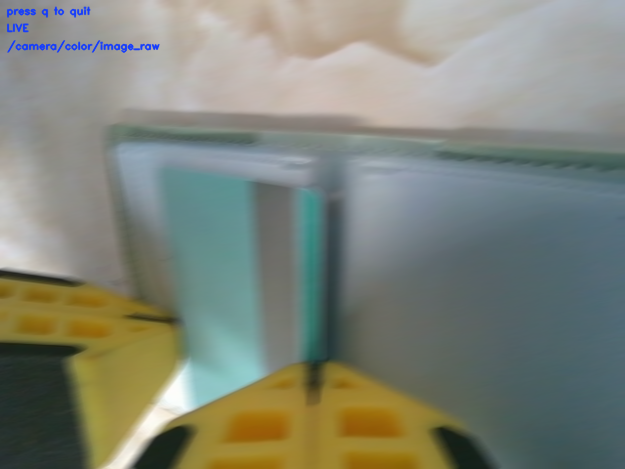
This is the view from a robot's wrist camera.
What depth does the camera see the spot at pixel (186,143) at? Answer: It's about 10.6 cm away.
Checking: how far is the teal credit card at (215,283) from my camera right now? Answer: 10.7 cm, roughly.
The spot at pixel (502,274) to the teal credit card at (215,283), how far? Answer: 7.2 cm or so.
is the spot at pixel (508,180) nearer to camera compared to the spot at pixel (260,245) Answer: yes
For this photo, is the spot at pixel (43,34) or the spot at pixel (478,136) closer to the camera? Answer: The spot at pixel (478,136), it seems.
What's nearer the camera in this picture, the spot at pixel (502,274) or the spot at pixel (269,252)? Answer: Closer: the spot at pixel (502,274)
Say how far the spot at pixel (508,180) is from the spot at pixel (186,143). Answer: Looks like 8.1 cm.
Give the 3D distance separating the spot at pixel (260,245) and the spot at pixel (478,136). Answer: Approximately 5.4 cm.
